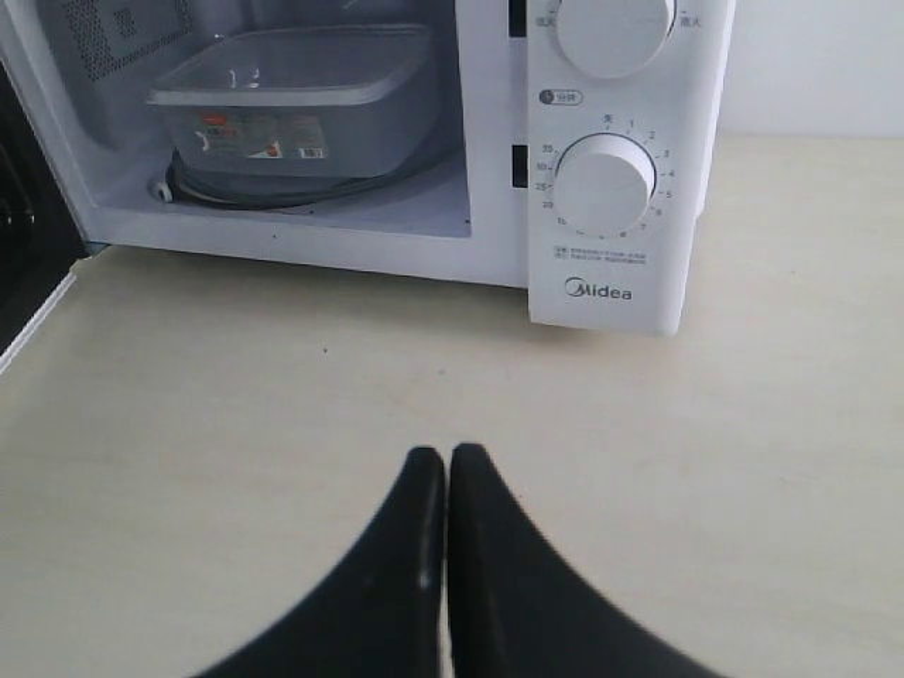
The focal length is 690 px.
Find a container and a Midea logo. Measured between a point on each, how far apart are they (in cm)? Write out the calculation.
Container: pixel (334, 99), depth ~ 42.2 cm
Midea logo: pixel (579, 288), depth ~ 36.6 cm
Gap across the image ~ 18.0 cm
Depth gap = 42.2 - 36.6 = 5.6 cm
Straight-line distance = sqrt(gap across the image**2 + depth gap**2) = sqrt(18.0**2 + 5.6**2) = 18.9 cm
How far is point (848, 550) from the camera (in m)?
0.283
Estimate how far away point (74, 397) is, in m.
0.405
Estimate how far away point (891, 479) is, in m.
0.308
